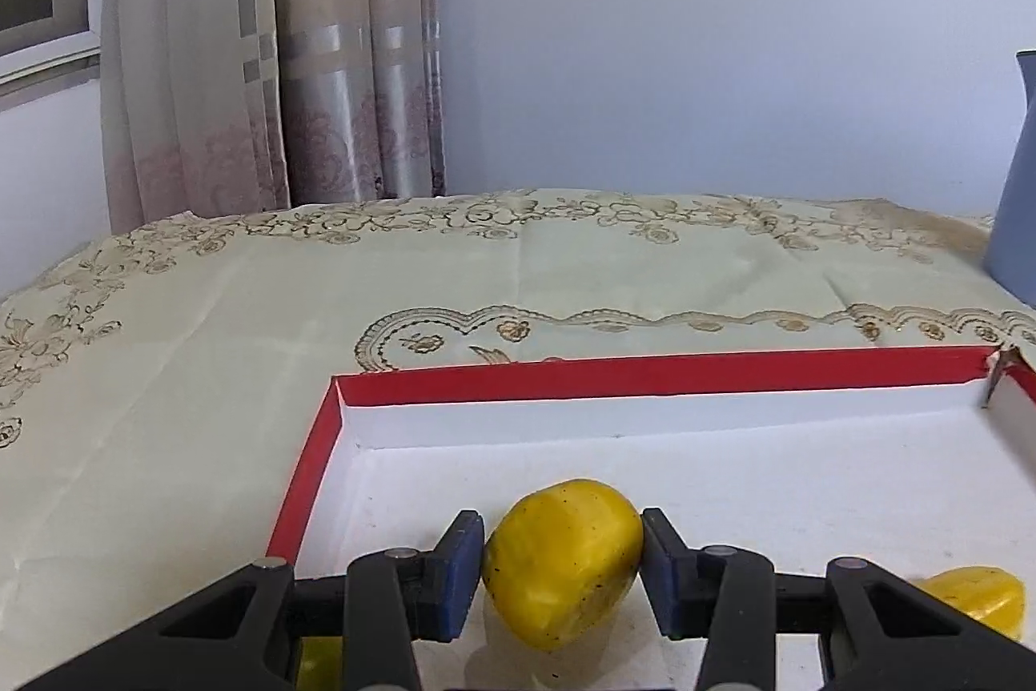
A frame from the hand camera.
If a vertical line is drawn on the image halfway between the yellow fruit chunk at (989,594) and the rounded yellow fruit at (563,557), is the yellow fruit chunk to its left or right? right
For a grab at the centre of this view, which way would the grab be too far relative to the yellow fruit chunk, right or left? left
